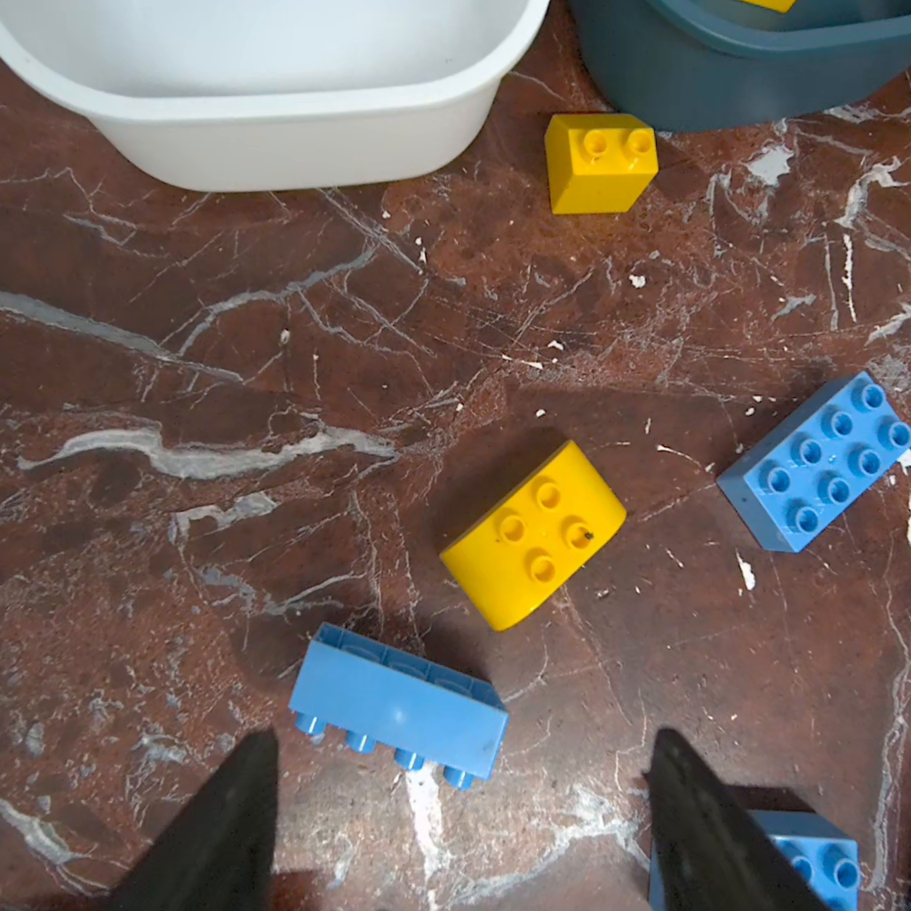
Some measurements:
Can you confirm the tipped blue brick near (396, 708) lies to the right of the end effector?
nope

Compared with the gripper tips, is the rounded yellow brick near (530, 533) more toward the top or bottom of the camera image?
top

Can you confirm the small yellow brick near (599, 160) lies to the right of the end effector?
yep

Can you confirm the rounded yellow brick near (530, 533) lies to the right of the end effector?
yep

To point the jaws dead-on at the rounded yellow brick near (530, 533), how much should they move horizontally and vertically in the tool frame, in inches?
1.0 inches right, then 1.3 inches down

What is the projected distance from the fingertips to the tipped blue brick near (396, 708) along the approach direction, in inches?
2.5 inches

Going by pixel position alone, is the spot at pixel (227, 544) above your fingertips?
yep

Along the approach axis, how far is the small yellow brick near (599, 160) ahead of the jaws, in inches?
6.5 inches

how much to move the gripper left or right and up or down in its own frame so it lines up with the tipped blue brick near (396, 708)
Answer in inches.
0.7 inches left, then 2.4 inches down

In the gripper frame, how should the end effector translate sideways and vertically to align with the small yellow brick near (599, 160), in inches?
2.0 inches right, then 2.8 inches up

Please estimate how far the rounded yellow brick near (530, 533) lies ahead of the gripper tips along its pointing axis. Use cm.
10.3 centimetres

